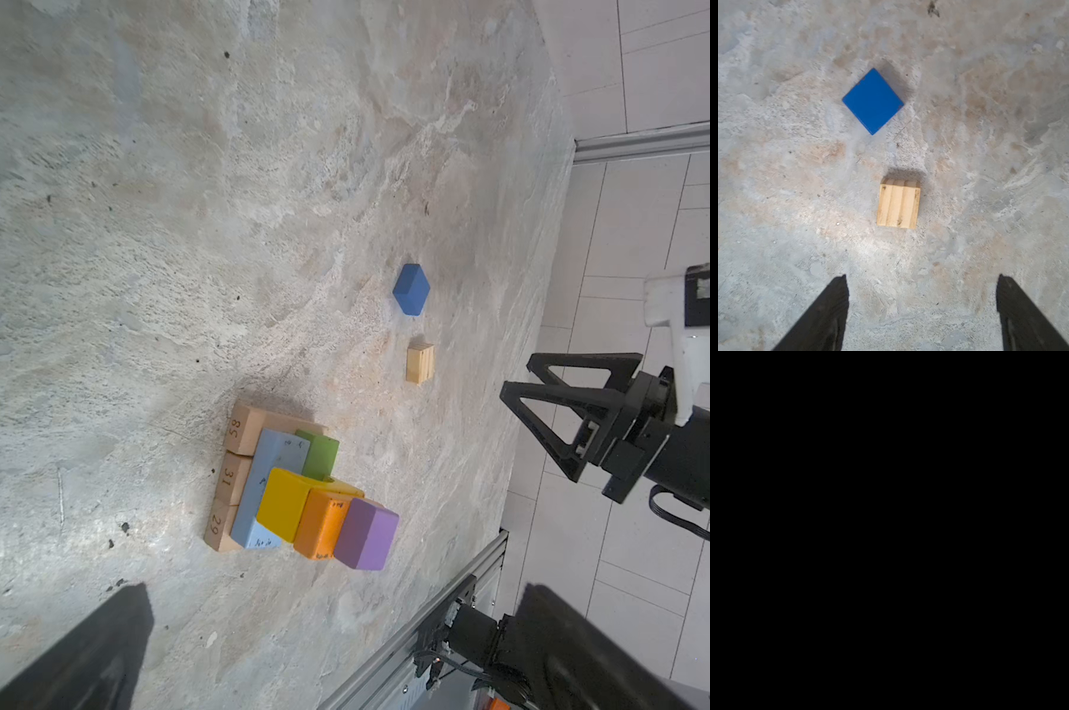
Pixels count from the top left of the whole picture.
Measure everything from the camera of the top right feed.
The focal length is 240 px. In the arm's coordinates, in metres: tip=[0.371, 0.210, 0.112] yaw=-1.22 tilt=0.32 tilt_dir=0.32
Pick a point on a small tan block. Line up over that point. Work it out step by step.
Small tan block: pixel (898, 205)
Spot straight below the gripper: (917, 212)
Error right in the image: about -0.014 m
Error up in the image: about 0.005 m
Image right, in the arm's axes = (cos(yaw), sin(yaw)) = (cos(-1.22), sin(-1.22)) = (0.344, -0.939)
Image up, in the arm's axes = (-sin(yaw), cos(yaw)) = (0.939, 0.344)
Move = error right * image right + error up * image up = -0.014 * (0.344, -0.939) + 0.005 * (0.939, 0.344) = (0.000, 0.015) m
Goal = tip + move = (0.371, 0.210) + (0.000, 0.015) = (0.371, 0.225) m
Length of the move = sqrt(0.000^2 + 0.015^2) = 0.015 m
Lined up already (within 0.02 m)? 0.015 < 0.02, so yes
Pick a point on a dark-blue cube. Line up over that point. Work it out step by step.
Dark-blue cube: pixel (873, 101)
Spot straight below the gripper: (917, 212)
Error right in the image: about -0.029 m
Error up in the image: about 0.075 m
Image right, in the arm's axes = (cos(yaw), sin(yaw)) = (cos(-1.22), sin(-1.22)) = (0.344, -0.939)
Image up, in the arm's axes = (-sin(yaw), cos(yaw)) = (0.939, 0.344)
Move = error right * image right + error up * image up = -0.029 * (0.344, -0.939) + 0.075 * (0.939, 0.344) = (0.060, 0.053) m
Goal = tip + move = (0.371, 0.210) + (0.060, 0.053) = (0.431, 0.263) m
Length of the move = sqrt(0.060^2 + 0.053^2) = 0.080 m
Lined up already (within 0.02 m)? 0.080 >= 0.02, so no
